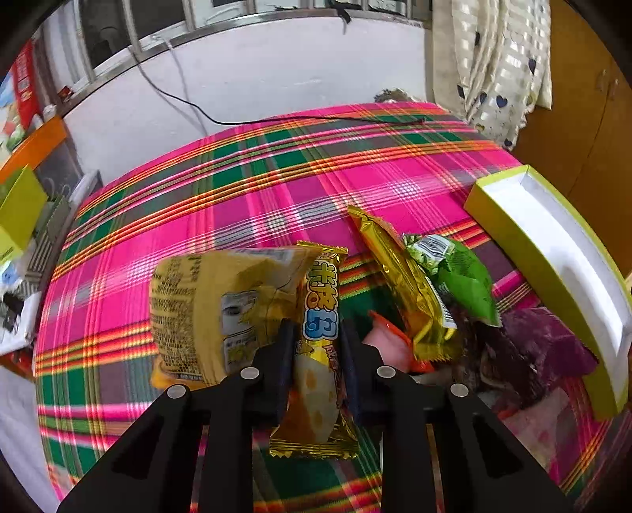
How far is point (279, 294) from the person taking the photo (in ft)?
0.40

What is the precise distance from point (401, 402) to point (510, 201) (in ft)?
0.89

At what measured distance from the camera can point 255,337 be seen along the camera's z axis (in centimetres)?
11.1

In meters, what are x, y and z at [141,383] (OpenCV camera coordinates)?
(-0.127, 0.087, 0.129)

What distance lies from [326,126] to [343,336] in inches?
12.85

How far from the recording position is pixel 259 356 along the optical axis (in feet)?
0.30

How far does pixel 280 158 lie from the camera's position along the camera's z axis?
27.2 cm

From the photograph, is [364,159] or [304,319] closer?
[304,319]

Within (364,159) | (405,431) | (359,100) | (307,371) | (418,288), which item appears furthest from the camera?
(359,100)

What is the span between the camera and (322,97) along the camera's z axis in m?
0.53

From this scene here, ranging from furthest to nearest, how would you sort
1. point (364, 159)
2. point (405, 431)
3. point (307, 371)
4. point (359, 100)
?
1. point (359, 100)
2. point (364, 159)
3. point (307, 371)
4. point (405, 431)

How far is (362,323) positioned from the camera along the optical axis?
15.1 centimetres

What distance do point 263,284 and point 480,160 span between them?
343mm

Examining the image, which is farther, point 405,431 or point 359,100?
point 359,100

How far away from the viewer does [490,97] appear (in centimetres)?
47.0

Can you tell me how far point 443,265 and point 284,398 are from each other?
0.11 meters

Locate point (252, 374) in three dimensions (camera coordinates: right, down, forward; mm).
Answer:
(-21, 38, 77)

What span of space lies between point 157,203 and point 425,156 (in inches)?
13.45

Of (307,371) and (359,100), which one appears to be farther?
(359,100)

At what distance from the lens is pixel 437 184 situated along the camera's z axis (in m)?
0.23

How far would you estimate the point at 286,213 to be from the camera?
213 millimetres

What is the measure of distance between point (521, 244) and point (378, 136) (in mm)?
235

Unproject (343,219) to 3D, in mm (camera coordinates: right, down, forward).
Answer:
(24, -39, 204)
